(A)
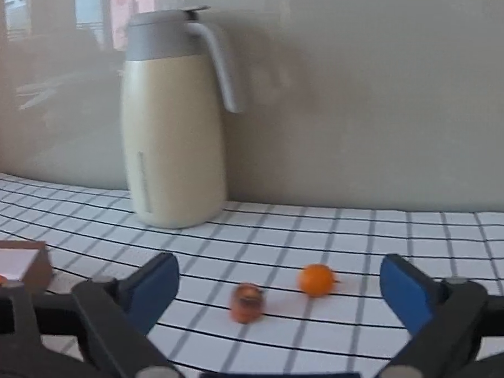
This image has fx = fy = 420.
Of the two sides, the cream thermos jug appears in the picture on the left.
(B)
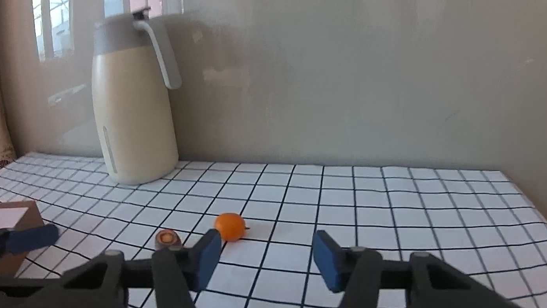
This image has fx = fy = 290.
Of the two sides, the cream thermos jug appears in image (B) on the left.
